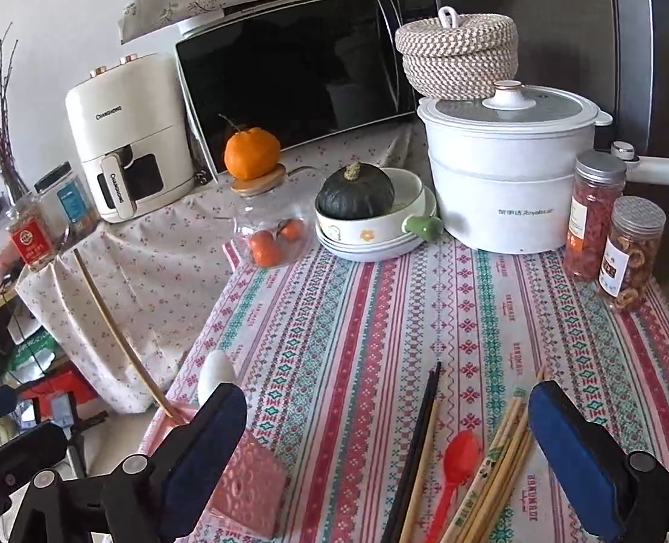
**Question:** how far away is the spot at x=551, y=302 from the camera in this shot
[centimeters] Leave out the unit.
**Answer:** 35.6

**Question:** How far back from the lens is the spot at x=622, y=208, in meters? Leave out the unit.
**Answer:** 0.273

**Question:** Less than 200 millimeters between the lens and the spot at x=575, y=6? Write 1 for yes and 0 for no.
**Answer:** 0

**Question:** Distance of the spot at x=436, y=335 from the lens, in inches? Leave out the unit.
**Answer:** 14.6

